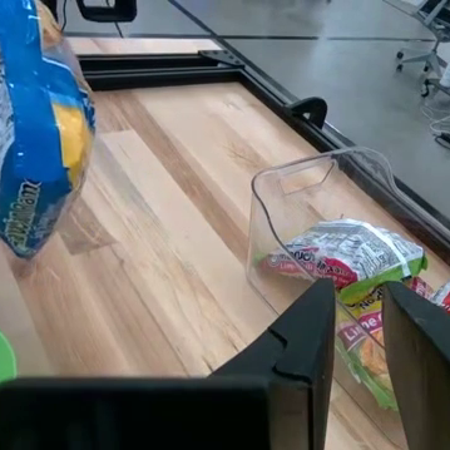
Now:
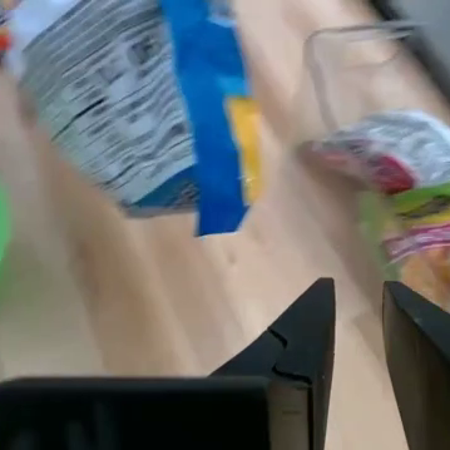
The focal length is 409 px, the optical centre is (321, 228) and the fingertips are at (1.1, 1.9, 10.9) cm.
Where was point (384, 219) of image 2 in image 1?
[337, 312]
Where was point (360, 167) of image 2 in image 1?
[310, 271]
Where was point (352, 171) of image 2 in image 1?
[305, 275]
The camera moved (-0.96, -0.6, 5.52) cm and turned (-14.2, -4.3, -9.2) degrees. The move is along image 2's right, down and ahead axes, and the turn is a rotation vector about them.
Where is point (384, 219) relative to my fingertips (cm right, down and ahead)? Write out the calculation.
In image 1: (337, 312)
Lens distortion: small
Corrected for the turn = (337, 312) rotated by (14.2, 4.3, 9.2) degrees = (362, 214)
Disparity in x = 362 - 384 = -22 px
Pixels from centre = 362 - 321 = 41 px
Depth = (focal length × move right - pixels from centre × move ahead) / disparity = (409 × (-0.96) - 41 × 5.52) / (-22) = (-392.64 - 226.32) / (-22) = -618.96 / (-22) = 28.1 cm
Right of the camera = (x - centre x) × depth / focal length = (384 - 321) × 28.1 / 409 = 4.3 cm
Down from the camera = (y - centre y) × depth / focal length = (219 - 228) × 28.1 / 409 = -0.6 cm
Offset = (right, down, depth) - fingertips = (4.3, -0.6, 28.1) - (1.1, 1.9, 10.9) = (3.2, -2.5, 17.2) cm
Between the fingers? no
